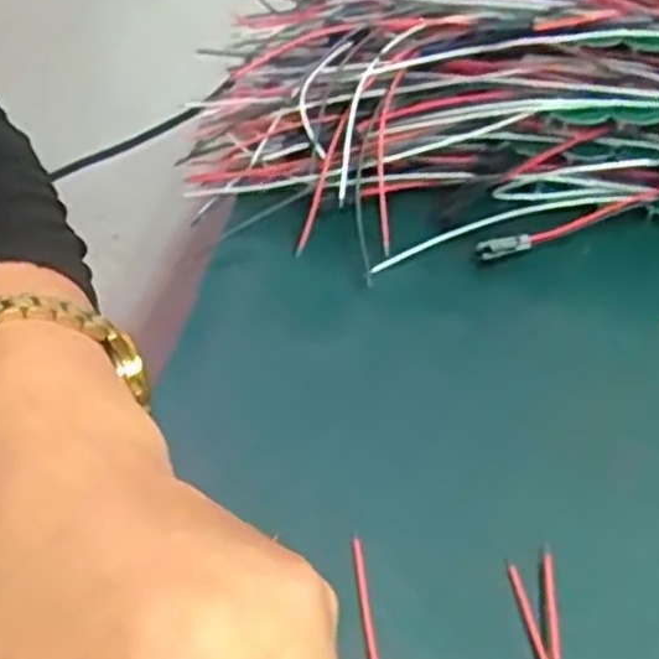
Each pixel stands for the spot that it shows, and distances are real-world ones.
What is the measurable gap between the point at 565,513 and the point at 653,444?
38mm

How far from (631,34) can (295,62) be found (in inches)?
4.82

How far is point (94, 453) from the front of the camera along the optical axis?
0.192m

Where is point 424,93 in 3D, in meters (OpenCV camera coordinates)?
(0.033, -0.084, 0.335)

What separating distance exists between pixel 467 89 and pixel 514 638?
0.642ft

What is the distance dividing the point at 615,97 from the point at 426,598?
0.610 feet

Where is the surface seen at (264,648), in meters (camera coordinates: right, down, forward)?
(-0.011, 0.054, 0.146)

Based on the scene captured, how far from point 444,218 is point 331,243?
4.2cm

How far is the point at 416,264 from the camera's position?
1.062ft

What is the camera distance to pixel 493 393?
0.287 metres

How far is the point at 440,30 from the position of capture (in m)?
0.330

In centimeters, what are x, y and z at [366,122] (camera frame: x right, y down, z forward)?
(1.2, -7.4, 33.1)

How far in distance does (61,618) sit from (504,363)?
7.31 inches

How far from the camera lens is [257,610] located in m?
0.147

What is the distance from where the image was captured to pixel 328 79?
1.140 feet

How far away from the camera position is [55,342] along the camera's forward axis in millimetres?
231

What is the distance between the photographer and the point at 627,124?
0.322 meters

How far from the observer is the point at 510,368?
0.296m
